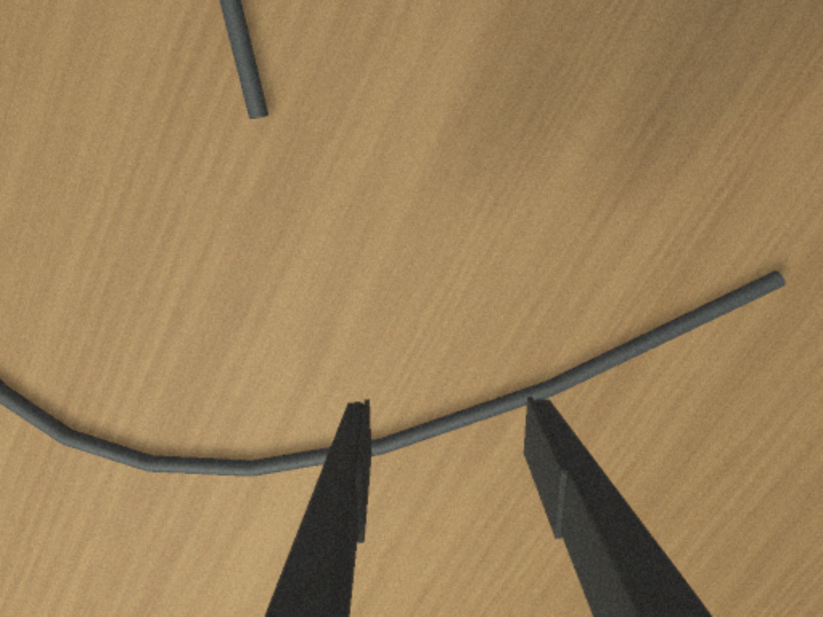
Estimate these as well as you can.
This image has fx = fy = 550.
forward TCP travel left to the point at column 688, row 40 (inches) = 3.0
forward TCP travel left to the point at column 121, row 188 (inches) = 3.0
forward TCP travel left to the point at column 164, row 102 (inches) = 3.0
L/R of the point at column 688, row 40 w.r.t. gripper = right
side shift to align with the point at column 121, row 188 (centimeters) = left by 10.3
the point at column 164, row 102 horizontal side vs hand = left
